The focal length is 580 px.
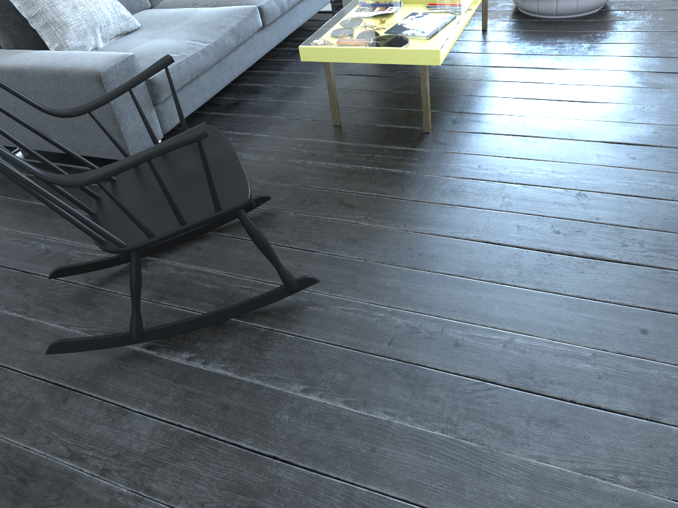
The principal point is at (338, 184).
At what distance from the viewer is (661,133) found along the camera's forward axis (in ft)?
7.35

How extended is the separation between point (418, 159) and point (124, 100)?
3.98 feet

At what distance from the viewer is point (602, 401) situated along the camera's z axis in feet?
4.40

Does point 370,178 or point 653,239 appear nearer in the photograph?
point 653,239

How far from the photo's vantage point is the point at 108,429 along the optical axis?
1.45 metres

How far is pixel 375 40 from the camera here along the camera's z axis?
10339mm

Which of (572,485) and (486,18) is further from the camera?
(486,18)

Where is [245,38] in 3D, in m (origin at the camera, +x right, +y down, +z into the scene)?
(-0.49, -0.77, 3.08)

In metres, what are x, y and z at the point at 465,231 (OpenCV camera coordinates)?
(0.42, 0.16, 1.91)

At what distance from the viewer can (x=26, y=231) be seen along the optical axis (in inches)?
89.2

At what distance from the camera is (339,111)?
104 inches

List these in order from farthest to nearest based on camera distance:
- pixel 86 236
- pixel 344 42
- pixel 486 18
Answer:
1. pixel 344 42
2. pixel 486 18
3. pixel 86 236

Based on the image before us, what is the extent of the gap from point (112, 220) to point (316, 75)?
177 cm

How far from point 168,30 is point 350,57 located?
1115 millimetres

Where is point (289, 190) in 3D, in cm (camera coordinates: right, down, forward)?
(-19, 2, 226)

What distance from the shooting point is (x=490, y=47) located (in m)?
3.19

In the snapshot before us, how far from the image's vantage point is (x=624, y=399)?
4.39 ft

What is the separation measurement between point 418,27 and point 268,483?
932cm

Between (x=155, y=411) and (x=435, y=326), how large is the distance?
764 millimetres

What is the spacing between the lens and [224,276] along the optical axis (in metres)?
1.88

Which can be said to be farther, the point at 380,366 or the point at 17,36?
the point at 17,36

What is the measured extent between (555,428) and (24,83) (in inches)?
91.9

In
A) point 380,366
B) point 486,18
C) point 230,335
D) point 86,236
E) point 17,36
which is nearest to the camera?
point 380,366
